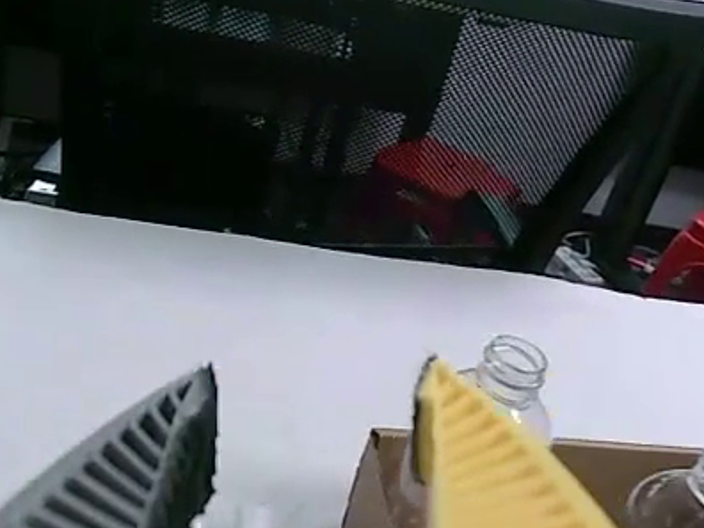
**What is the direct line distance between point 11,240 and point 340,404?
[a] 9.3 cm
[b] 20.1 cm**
b

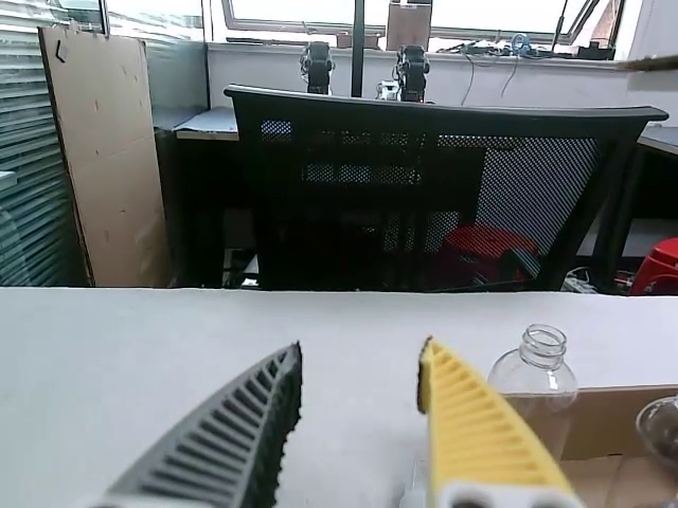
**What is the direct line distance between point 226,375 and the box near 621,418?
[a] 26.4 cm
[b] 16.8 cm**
a

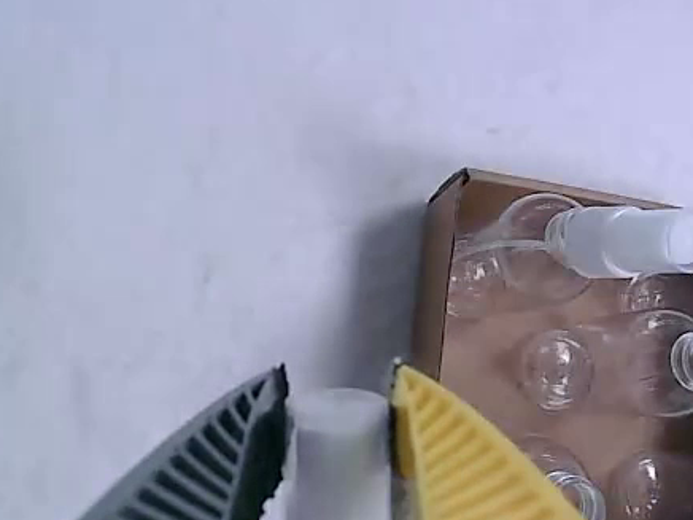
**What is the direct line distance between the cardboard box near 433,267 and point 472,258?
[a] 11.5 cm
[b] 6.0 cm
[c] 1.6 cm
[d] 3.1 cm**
d

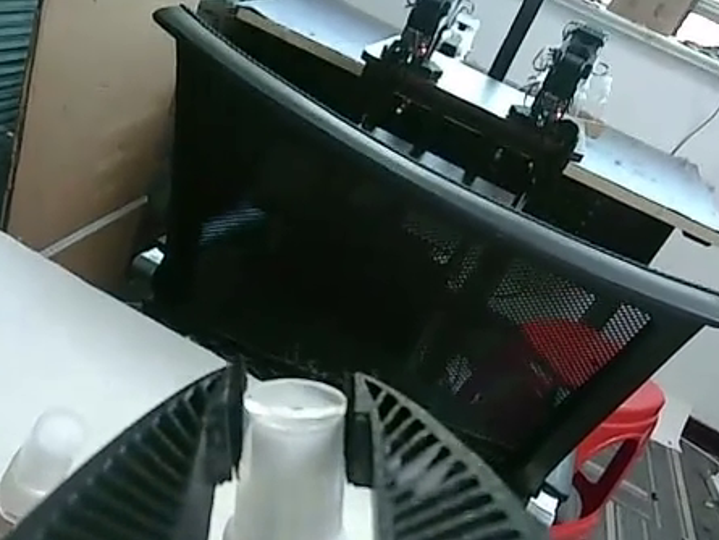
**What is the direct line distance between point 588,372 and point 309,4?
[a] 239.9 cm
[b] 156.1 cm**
b

